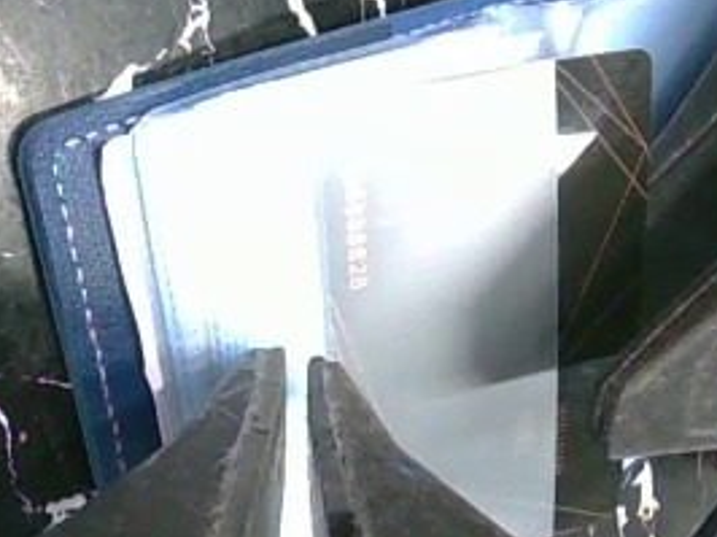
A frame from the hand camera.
Which one's further back, the spot at pixel (233, 187) or the spot at pixel (615, 138)?

The spot at pixel (615, 138).

In this image, which is closer: the spot at pixel (359, 279) or the spot at pixel (529, 435)?

The spot at pixel (359, 279).

the spot at pixel (518, 314) further than 30 centimeters from cam
Write 1 for yes and 0 for no.

0

More than 40 centimeters between the camera and the spot at pixel (559, 352)? Write 1 for yes and 0 for no.

0

